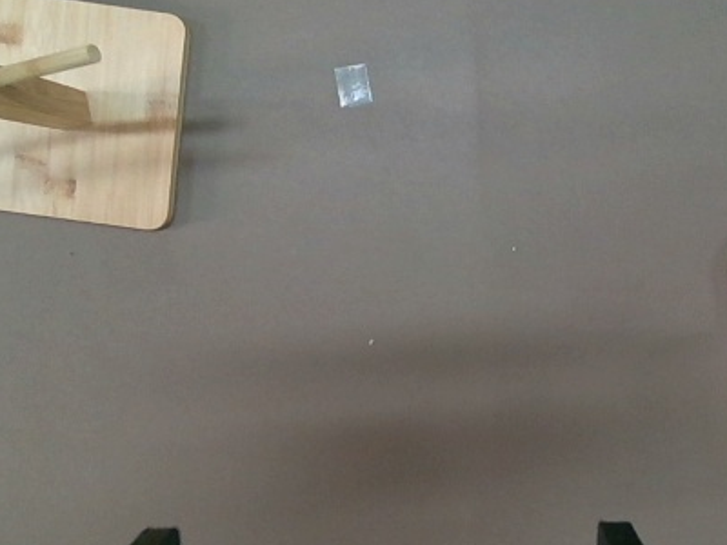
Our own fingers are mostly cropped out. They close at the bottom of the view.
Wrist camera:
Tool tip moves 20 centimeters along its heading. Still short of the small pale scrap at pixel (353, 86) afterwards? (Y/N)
Y

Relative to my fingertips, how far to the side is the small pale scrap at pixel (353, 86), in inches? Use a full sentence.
Compared with the fingertips, the small pale scrap at pixel (353, 86) sits off to the side by 2.1 inches to the left.

